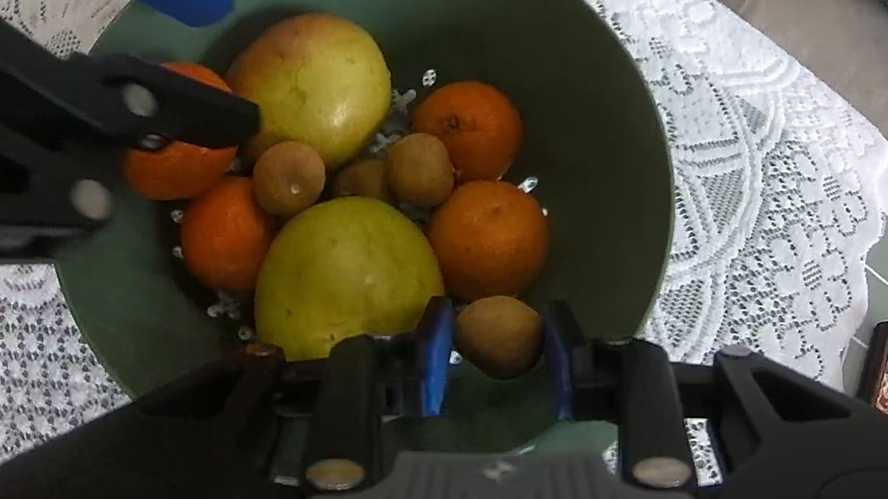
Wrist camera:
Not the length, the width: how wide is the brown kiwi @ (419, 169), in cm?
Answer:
It measures about 2.5 cm.
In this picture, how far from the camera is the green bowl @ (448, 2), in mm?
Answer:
220 mm or so.
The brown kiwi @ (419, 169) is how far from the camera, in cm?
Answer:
It's 20.0 cm away.
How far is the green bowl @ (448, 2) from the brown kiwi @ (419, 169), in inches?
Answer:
It comes to 2.9 in.
